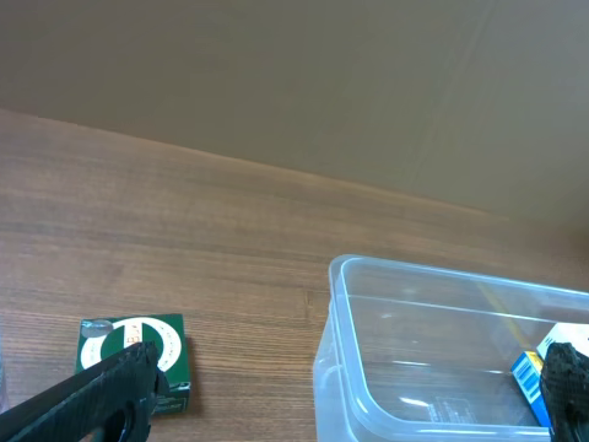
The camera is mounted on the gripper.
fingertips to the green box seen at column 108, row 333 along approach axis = 12.6 centimetres
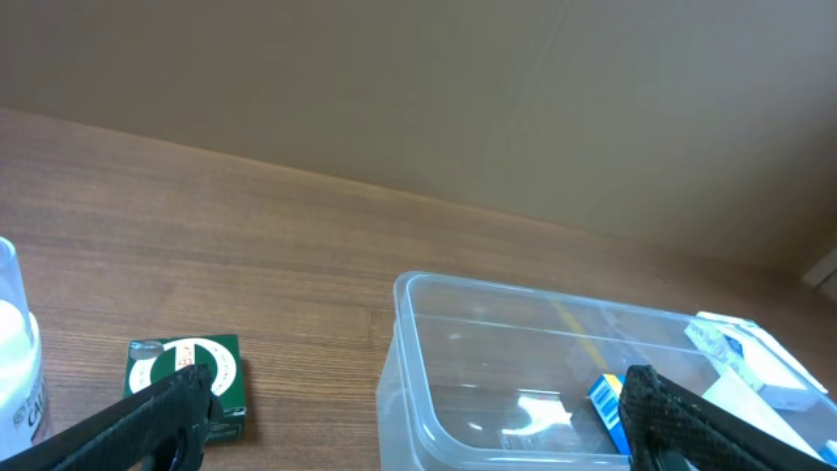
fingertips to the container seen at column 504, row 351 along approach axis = 18.7 centimetres
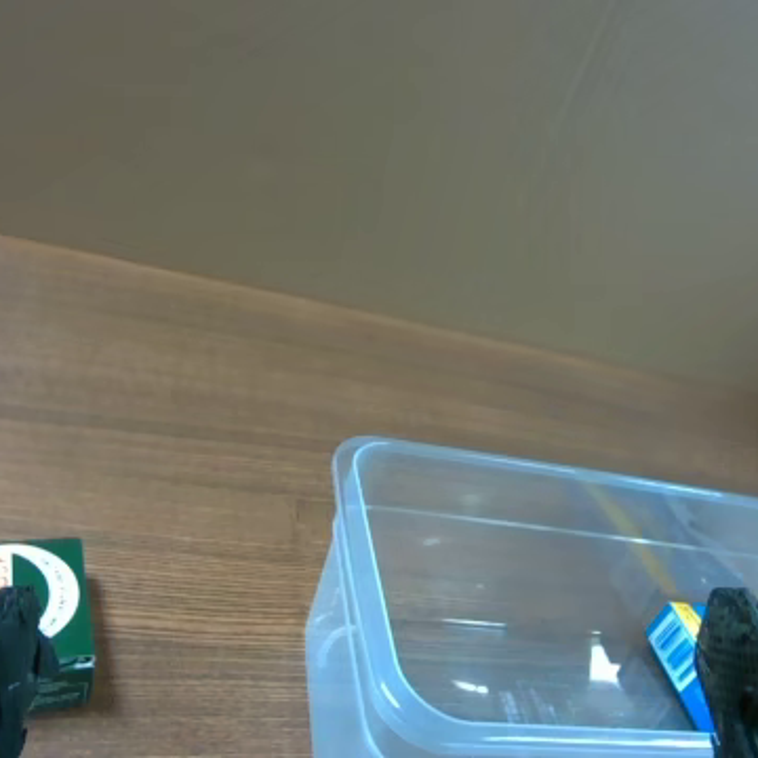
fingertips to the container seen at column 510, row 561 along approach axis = 18.7 centimetres
